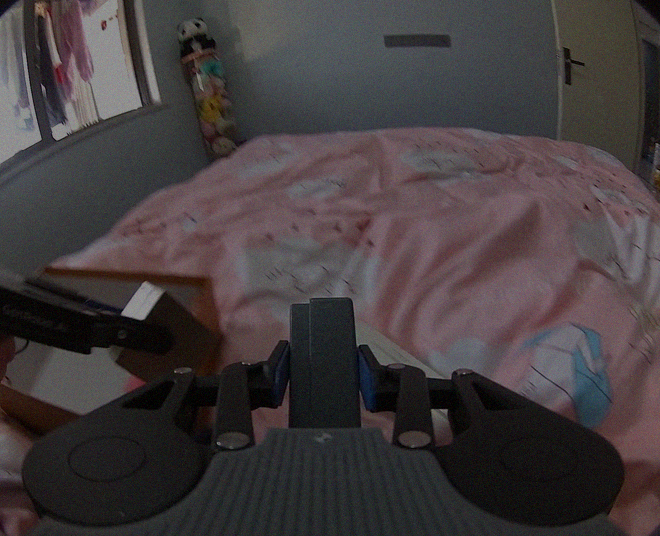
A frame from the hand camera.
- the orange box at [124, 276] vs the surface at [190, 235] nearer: the orange box at [124, 276]
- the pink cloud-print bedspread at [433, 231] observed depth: 397 millimeters
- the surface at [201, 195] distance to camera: 813 millimeters
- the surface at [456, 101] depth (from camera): 1655 millimeters
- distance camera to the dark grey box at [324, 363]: 127 millimeters
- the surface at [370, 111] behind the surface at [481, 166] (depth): 1137 millimeters
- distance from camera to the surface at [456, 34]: 1379 millimeters
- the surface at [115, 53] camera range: 1475 millimeters
